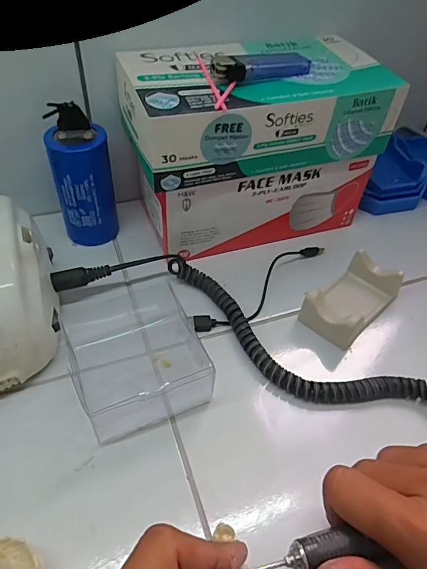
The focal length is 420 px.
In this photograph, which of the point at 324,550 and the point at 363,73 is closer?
the point at 324,550

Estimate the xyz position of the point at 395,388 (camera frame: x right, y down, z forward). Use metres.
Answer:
(0.131, 0.075, 0.305)

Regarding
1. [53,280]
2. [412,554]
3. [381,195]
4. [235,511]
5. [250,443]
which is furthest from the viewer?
[381,195]

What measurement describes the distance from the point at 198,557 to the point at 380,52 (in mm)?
584

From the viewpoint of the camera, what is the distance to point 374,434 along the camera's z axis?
29.1 centimetres

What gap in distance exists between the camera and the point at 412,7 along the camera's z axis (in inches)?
19.16

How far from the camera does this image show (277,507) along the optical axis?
258mm

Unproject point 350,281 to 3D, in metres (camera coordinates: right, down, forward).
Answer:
(0.123, -0.002, 0.381)

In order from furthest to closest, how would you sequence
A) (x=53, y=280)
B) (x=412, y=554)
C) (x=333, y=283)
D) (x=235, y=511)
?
(x=333, y=283), (x=53, y=280), (x=235, y=511), (x=412, y=554)

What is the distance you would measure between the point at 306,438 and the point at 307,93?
24.7cm

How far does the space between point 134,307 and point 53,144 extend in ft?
0.477

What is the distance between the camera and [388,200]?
0.458m

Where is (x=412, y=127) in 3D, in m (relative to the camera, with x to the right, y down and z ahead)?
(0.252, -0.198, 0.536)

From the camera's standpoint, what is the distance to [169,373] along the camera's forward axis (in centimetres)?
31.5

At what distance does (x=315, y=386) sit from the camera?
0.300 meters

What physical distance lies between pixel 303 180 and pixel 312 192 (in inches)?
0.78

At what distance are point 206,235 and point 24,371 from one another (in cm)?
18.3

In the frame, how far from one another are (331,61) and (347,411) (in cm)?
28.3

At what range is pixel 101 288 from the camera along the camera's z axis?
367mm

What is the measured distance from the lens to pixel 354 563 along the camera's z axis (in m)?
0.196

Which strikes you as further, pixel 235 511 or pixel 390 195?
pixel 390 195

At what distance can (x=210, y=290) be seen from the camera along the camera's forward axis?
36.0 cm

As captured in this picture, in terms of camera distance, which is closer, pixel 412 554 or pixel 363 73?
pixel 412 554
